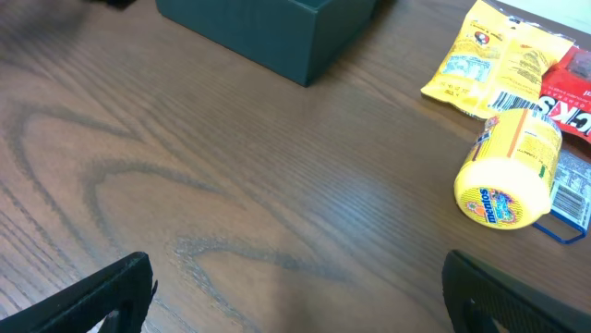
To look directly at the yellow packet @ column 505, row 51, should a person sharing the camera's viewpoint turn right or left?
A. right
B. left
A.
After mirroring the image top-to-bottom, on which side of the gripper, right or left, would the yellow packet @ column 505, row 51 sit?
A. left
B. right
B.
